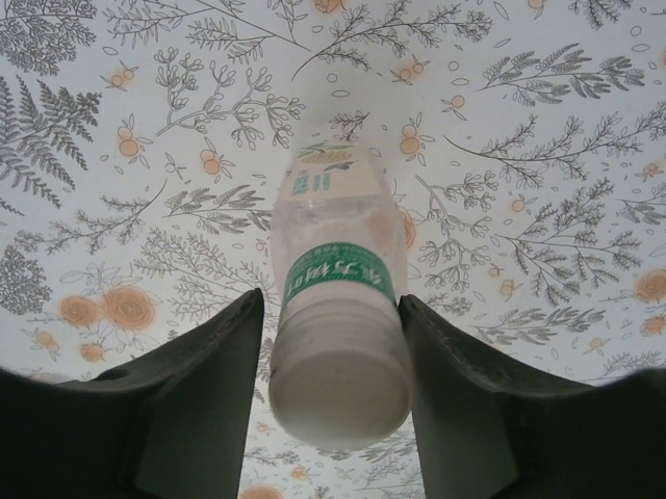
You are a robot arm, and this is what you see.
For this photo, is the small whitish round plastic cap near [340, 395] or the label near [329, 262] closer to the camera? Should be the small whitish round plastic cap.
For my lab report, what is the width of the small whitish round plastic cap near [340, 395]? 3.8 centimeters, roughly.
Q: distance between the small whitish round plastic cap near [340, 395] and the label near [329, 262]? They're about 4.5 centimeters apart.
